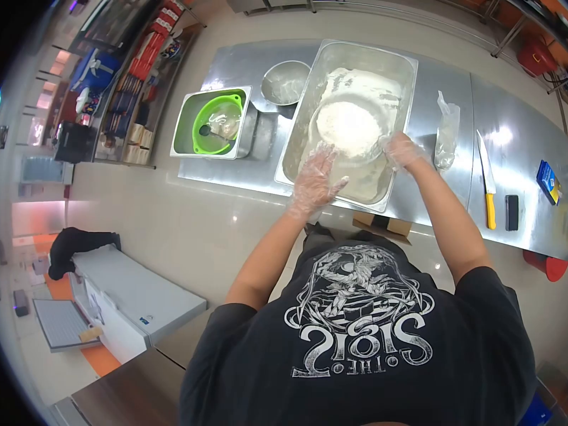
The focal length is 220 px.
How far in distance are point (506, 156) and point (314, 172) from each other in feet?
2.626

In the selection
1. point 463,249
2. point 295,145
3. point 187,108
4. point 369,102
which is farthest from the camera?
point 187,108

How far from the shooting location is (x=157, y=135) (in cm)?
216.1

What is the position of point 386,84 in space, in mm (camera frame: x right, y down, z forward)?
(359, -475, 628)

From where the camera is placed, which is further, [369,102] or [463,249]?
[369,102]

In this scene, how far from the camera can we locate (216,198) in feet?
6.342

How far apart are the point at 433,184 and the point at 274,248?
1.244ft

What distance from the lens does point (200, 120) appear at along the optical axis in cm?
76.0

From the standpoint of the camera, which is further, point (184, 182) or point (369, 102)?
point (184, 182)

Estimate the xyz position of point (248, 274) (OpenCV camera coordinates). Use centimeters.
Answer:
(-8.0, 13.3, 45.7)

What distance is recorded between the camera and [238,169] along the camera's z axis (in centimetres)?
82.8

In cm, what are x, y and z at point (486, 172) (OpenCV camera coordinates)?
(74.4, -15.7, 53.2)

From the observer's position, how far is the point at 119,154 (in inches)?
77.94

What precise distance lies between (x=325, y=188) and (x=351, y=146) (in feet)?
0.485

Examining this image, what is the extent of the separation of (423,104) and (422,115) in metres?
0.046

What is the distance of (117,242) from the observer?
2336mm

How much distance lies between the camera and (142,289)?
5.915ft

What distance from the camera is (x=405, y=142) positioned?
42.0cm

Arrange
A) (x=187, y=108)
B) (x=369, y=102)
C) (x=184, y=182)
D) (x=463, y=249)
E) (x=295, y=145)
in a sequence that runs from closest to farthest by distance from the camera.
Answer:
(x=463, y=249)
(x=369, y=102)
(x=295, y=145)
(x=187, y=108)
(x=184, y=182)

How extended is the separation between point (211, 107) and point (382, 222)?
34.59 inches

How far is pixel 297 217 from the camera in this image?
1.762 ft

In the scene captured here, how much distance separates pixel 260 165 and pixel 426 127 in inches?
25.18

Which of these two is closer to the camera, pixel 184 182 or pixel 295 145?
pixel 295 145
